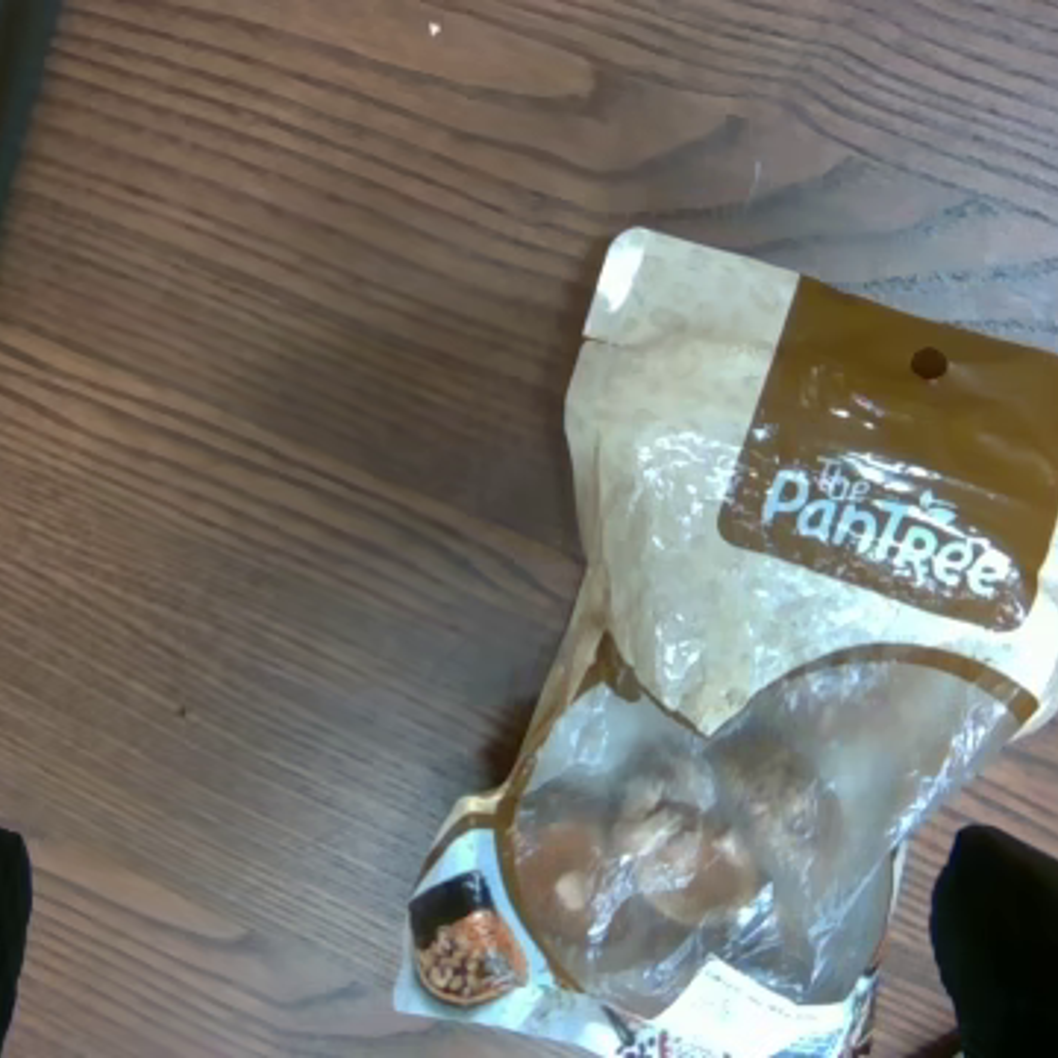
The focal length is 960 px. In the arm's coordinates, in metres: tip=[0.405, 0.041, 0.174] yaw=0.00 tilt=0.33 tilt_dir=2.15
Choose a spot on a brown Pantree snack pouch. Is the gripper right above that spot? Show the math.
Brown Pantree snack pouch: pixel (900, 512)
Spot straight below the gripper: (582, 556)
Error right in the image ≈ 0.072 m
Error up in the image ≈ 0.017 m
Image right, in the arm's axes = (cos(yaw), sin(yaw)) = (cos(0.00), sin(0.00)) = (1.000, 0.000)
Image up, in the arm's axes = (-sin(yaw), cos(yaw)) = (0.000, 1.000)
Move = error right × image right + error up × image up = 0.072 × (1.000, 0.000) + 0.017 × (0.000, 1.000) = (0.072, 0.017) m
Target = tip + move = (0.405, 0.041) + (0.072, 0.017) = (0.477, 0.058) m
Length of the move = √(0.072² + 0.017²) = 0.074 m
Lined up (within 0.02 m)? 0.074 ≥ 0.02, so no
